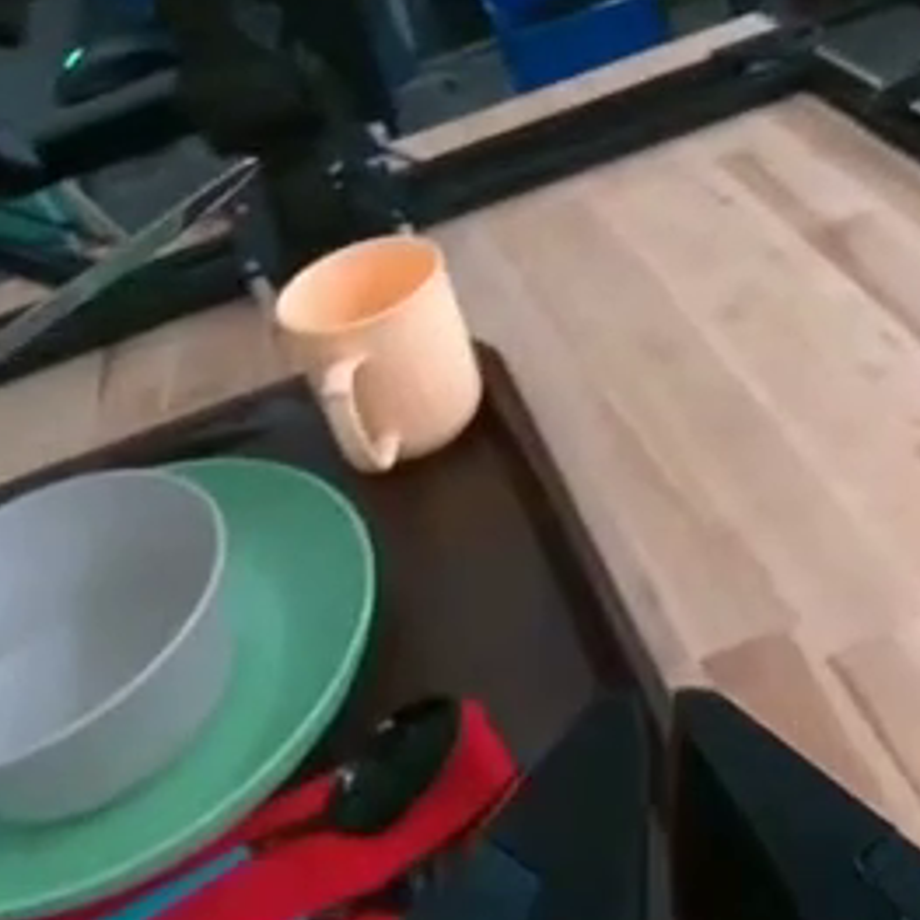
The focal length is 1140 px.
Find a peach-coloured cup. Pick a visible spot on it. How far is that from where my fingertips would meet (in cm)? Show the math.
Where the fingertips would meet: at (649, 733), depth ~ 10.9 cm
Peach-coloured cup: at (365, 376), depth ~ 54.0 cm
Ahead = object depth - fingertip depth = 54.0 - 10.9 = 43.1 cm
Right of the fingertips ~ -9.3 cm
Down from the fingertips ~ -9.6 cm
Straight-line distance = sqrt(ahead**2 + right**2 + down**2) = sqrt(43.1**2 + (-9.3)**2 + (-9.6)**2) = 45.1 cm
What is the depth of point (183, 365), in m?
0.745
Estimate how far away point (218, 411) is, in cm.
64.2
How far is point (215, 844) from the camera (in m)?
0.418
